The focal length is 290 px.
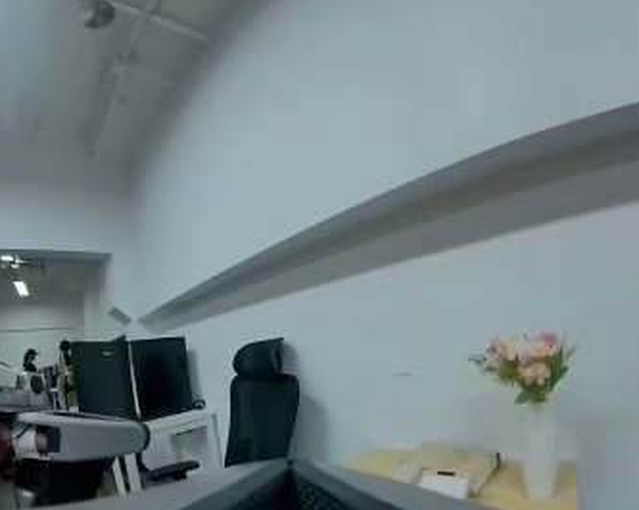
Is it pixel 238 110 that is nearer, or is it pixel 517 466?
pixel 517 466

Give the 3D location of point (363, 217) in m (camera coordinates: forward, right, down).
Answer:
(0.953, 0.142, -0.122)

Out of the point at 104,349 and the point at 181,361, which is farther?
the point at 181,361

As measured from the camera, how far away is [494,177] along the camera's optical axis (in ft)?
2.477

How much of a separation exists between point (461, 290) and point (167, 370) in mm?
1686

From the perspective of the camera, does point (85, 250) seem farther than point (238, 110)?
Yes

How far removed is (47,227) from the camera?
208.9cm

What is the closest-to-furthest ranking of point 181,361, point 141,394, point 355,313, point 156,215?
1. point 355,313
2. point 141,394
3. point 181,361
4. point 156,215

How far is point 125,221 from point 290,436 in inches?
111.30

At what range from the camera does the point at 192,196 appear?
5.411ft

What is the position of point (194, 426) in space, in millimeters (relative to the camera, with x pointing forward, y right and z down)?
(1434, -754, 1006)

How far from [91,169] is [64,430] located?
11.363 feet

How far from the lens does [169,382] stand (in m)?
1.548

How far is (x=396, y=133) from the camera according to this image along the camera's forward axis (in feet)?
2.606

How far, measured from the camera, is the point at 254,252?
1.153 m

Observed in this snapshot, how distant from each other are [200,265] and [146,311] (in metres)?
1.063

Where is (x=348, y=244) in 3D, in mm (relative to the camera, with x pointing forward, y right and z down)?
(1058, 103, -39)

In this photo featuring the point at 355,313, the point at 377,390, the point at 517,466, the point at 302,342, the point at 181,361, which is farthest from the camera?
the point at 181,361

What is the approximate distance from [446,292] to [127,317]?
8.937 feet

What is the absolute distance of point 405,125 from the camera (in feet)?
2.547

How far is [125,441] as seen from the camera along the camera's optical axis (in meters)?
0.160

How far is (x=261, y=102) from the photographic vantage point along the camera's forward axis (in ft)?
4.198

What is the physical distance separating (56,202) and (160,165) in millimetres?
1213
